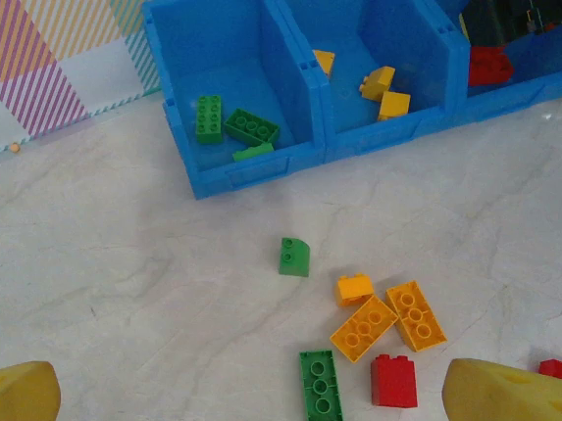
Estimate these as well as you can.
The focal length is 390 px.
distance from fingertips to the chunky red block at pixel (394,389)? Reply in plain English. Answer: 11.3 in away.
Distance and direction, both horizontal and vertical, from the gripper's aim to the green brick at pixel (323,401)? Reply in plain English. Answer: Just 2.7 in right and 8.3 in down.
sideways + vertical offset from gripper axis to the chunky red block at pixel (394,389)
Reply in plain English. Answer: It's 5.0 in right and 7.6 in down in the gripper's frame.
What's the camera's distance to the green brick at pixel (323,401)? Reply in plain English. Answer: About 13.5 in from the camera.
